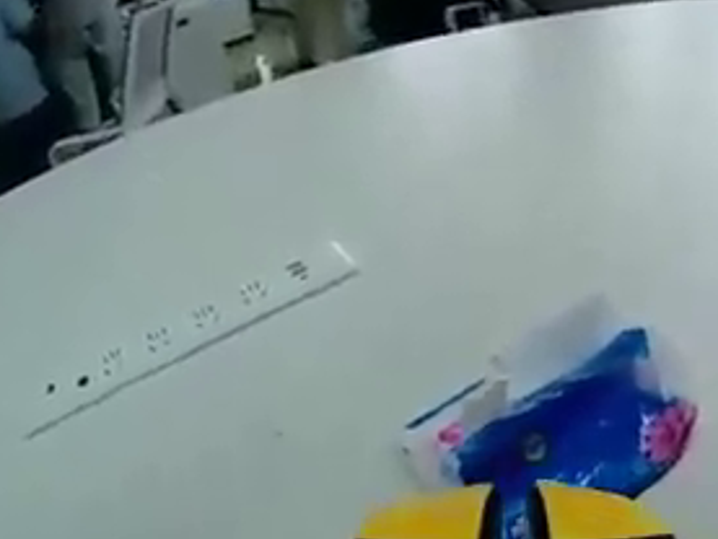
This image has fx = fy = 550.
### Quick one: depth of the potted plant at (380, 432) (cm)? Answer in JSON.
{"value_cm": null}

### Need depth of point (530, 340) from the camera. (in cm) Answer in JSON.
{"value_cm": 26.2}

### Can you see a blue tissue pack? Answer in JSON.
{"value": true}

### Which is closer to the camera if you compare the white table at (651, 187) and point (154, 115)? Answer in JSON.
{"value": "white table at (651, 187)"}

